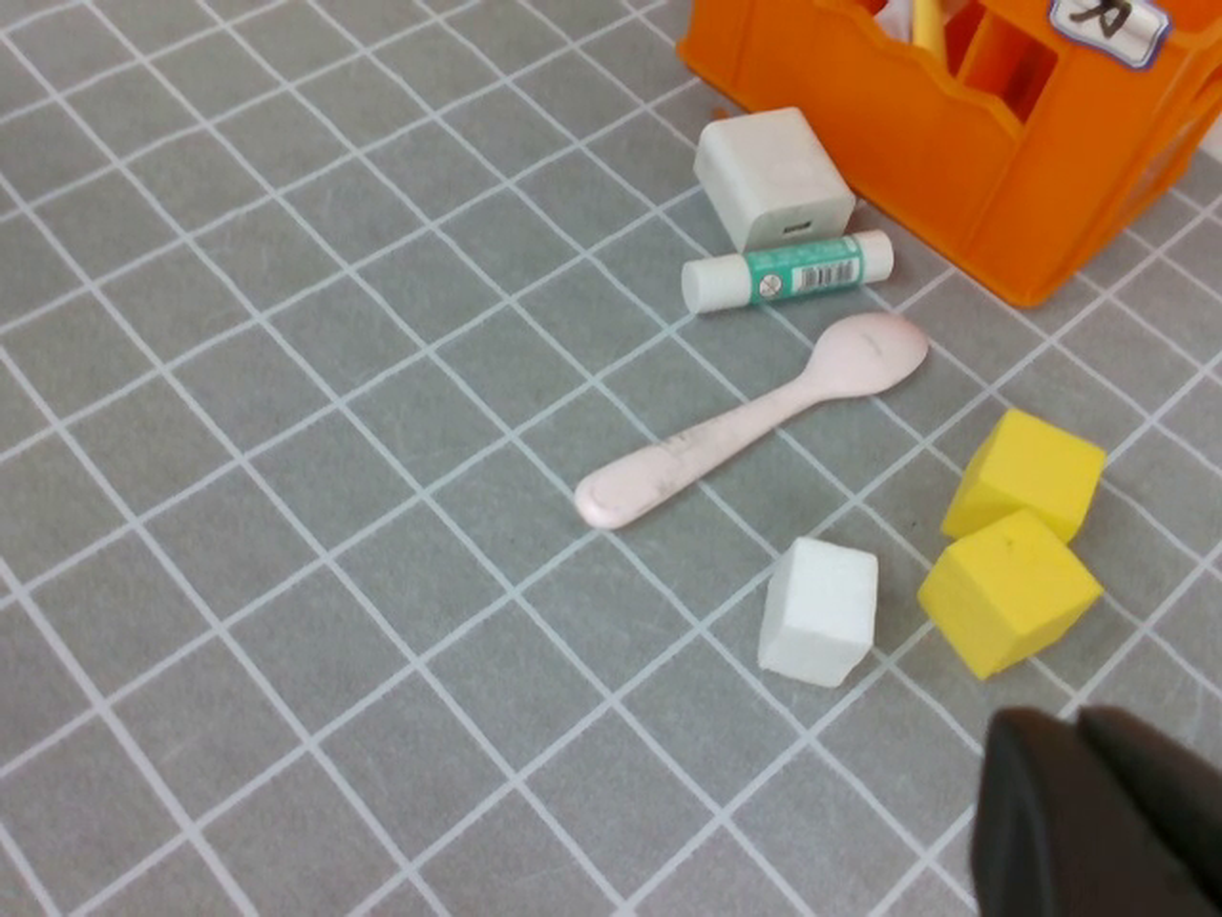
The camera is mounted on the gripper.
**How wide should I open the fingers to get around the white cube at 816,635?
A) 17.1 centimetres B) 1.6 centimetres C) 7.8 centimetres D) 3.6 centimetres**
D

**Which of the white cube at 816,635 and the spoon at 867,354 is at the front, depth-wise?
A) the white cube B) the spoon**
A

